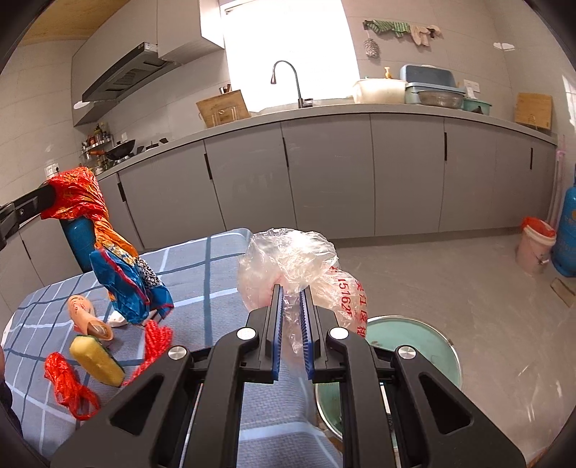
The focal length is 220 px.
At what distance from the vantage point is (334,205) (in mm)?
1124

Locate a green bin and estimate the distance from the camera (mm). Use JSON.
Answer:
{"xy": [413, 335], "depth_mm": 300}

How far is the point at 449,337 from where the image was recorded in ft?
1.99

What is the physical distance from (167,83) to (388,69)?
1746 mm

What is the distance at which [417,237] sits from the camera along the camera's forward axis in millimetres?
1137

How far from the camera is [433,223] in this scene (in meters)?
1.07

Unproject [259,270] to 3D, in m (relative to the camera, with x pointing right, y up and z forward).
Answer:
(-0.018, -0.021, 0.136)

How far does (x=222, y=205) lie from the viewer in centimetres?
122.9

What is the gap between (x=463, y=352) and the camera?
53.1 cm

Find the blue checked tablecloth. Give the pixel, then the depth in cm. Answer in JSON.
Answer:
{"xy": [201, 274], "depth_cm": 36.7}

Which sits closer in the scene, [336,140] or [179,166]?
[336,140]

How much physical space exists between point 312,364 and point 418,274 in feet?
3.59

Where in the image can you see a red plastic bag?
[69, 385]

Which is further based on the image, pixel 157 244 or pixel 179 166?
pixel 157 244

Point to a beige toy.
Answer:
(86,315)

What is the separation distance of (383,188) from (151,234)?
157.2 cm

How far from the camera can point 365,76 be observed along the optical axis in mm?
1191

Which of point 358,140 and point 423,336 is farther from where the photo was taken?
point 358,140

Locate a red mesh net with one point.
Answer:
[156, 341]

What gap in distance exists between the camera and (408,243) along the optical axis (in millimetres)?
1164

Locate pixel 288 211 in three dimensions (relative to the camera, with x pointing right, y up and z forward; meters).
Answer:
(0.002, 0.132, 1.185)

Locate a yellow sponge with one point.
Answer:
(97,359)

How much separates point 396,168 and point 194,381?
1.14 metres
